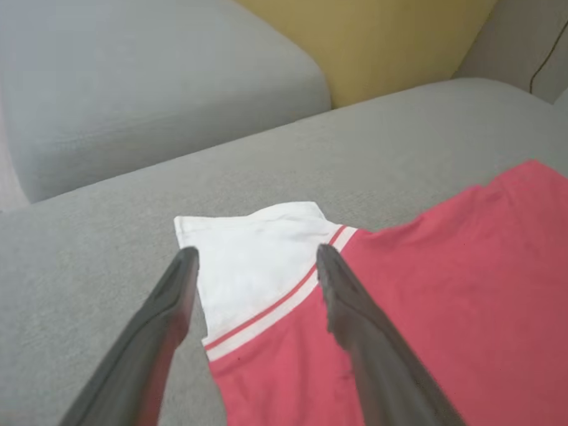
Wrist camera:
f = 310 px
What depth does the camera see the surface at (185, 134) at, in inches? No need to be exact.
19in
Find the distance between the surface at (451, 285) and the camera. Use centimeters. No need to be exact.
27cm
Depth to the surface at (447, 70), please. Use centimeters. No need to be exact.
72cm
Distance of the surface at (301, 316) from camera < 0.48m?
yep
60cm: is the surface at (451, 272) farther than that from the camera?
nope
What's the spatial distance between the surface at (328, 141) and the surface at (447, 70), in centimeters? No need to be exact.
50cm
